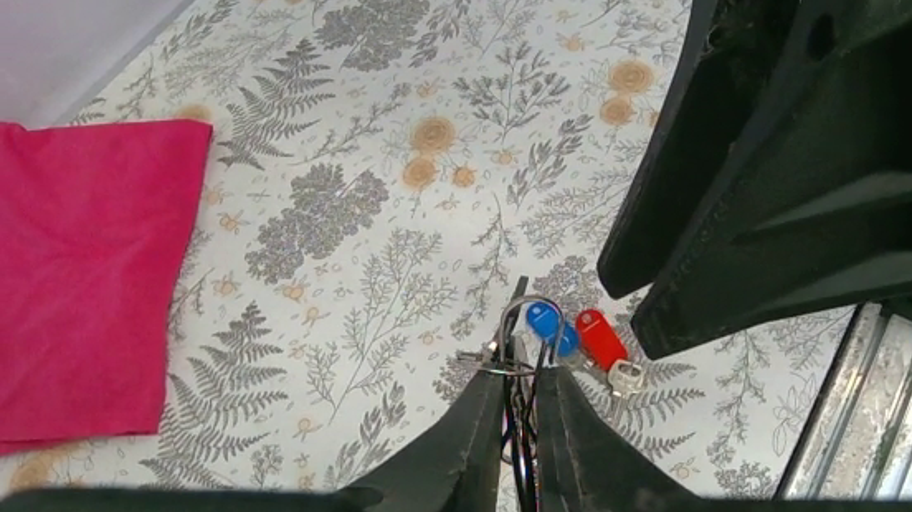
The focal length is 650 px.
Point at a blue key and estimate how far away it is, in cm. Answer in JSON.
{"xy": [541, 316], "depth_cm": 47.1}
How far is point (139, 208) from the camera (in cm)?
53.3
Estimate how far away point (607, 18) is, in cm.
60.1
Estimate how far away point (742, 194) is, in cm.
14.0
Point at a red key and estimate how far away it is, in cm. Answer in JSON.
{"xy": [600, 341], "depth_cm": 45.3}
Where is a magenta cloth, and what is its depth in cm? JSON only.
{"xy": [96, 199], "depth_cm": 54.2}
